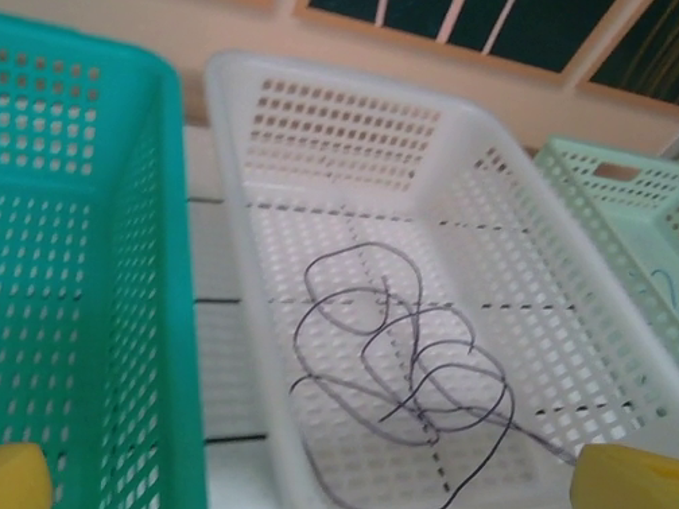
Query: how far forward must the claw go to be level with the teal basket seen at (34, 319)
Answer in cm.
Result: 19.6
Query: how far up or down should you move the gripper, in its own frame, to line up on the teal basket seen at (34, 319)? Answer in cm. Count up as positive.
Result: -8.9
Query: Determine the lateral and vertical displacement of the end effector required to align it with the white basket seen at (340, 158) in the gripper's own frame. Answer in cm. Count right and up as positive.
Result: (+2.9, -4.4)
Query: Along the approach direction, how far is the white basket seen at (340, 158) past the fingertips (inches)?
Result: 15.5
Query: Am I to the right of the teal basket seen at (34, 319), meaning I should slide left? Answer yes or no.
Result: yes
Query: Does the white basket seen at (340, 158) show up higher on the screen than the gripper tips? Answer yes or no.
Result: yes
